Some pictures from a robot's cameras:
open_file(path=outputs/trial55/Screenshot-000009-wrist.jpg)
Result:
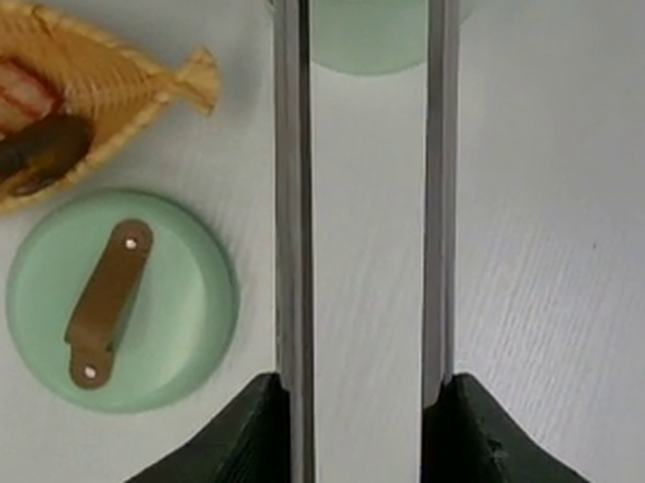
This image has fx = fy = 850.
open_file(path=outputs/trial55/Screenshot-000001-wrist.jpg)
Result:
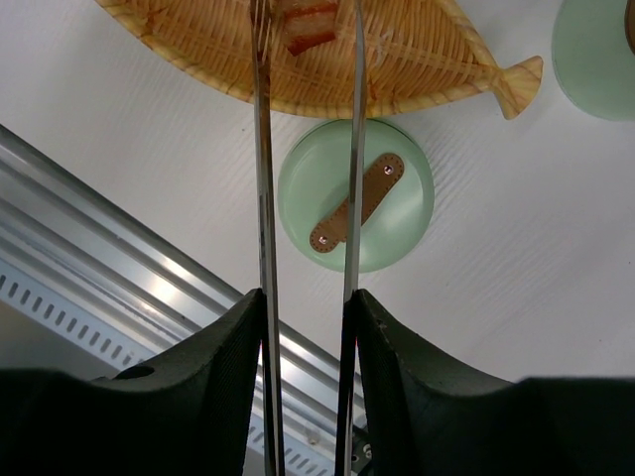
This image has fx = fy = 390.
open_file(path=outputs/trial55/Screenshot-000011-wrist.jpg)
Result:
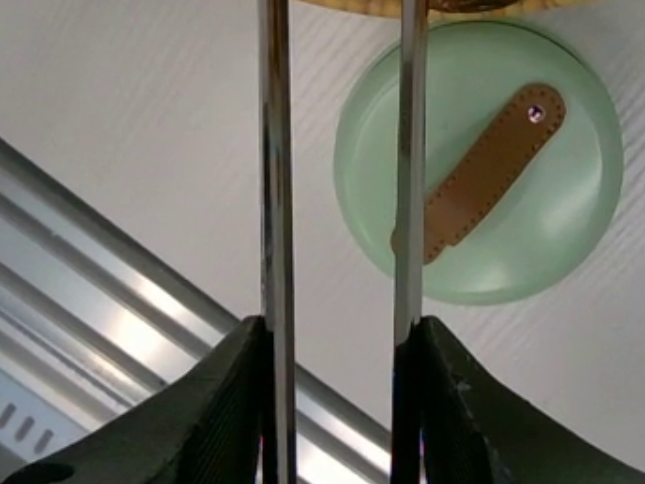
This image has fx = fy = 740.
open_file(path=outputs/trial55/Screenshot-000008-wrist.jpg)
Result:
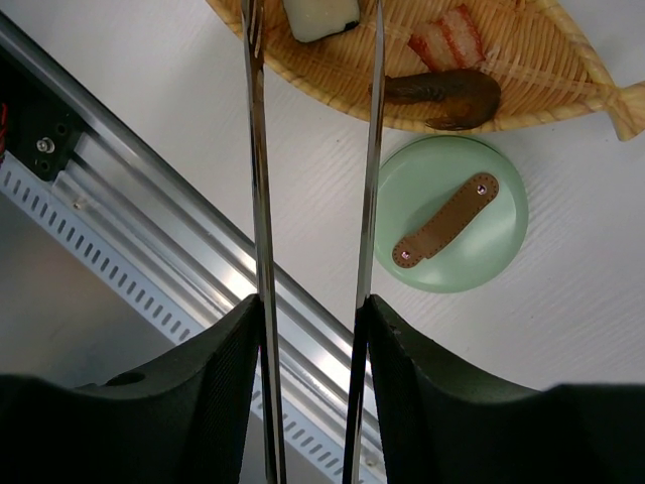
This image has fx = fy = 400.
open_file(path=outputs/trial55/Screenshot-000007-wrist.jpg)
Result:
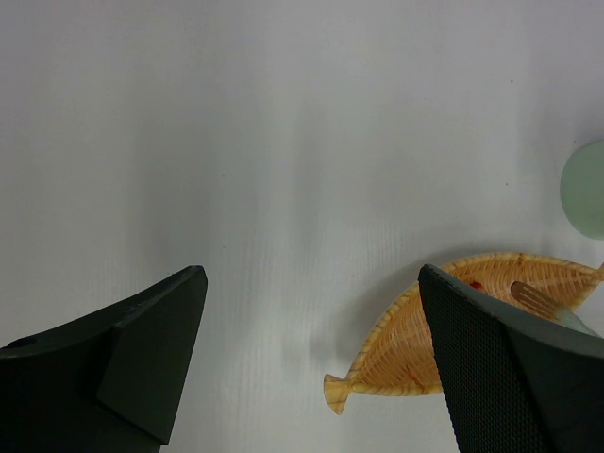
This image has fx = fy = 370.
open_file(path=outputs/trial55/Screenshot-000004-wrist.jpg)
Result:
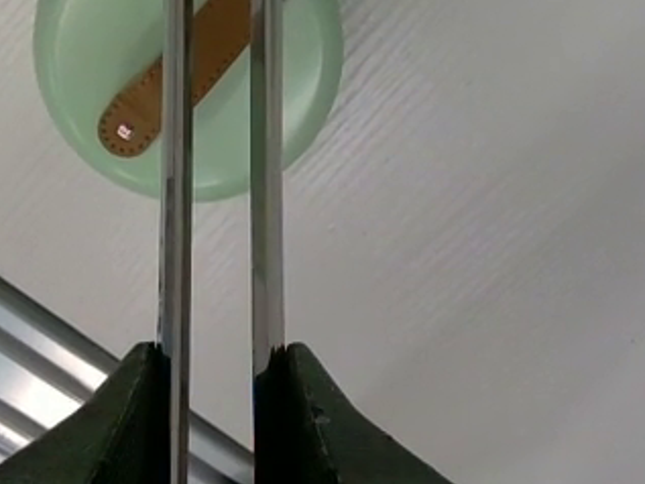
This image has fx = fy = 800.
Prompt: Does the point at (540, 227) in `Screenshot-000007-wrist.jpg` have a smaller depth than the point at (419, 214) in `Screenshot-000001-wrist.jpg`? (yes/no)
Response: No

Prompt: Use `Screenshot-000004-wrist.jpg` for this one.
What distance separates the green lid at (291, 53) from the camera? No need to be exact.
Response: 269 mm

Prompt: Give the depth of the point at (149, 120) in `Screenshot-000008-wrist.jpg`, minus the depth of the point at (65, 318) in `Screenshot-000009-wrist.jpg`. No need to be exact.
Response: -90 mm

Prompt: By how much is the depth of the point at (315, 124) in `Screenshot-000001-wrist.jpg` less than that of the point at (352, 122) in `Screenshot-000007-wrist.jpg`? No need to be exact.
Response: 74 mm

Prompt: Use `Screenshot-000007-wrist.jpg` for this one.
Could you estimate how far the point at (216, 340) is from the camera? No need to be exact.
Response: 309 mm

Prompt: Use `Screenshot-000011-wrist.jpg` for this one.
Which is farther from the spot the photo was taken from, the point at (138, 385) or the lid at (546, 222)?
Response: The point at (138, 385)

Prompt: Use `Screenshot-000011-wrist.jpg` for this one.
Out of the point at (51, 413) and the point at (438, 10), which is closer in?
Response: The point at (438, 10)

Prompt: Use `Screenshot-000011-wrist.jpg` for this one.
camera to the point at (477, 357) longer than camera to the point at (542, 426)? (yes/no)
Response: Yes

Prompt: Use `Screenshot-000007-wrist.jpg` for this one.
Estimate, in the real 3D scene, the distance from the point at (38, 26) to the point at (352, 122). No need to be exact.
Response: 264 mm

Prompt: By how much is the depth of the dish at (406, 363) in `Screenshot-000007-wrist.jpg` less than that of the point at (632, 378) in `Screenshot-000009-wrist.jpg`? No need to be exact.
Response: 88 mm

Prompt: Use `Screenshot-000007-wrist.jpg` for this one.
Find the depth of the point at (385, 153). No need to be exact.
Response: 341 mm

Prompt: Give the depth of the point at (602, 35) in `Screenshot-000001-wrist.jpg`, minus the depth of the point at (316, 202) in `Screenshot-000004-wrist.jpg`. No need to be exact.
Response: -109 mm

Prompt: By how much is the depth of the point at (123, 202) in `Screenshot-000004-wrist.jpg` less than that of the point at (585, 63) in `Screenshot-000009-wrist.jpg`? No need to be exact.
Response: 103 mm

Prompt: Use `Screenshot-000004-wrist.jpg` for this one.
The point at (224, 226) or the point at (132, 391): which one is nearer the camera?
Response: The point at (132, 391)

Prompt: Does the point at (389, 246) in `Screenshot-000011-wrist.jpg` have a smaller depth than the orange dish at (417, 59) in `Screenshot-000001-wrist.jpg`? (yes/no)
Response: No

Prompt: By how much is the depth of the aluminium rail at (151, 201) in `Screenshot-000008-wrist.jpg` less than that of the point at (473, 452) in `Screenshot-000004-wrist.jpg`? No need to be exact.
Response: 52 mm

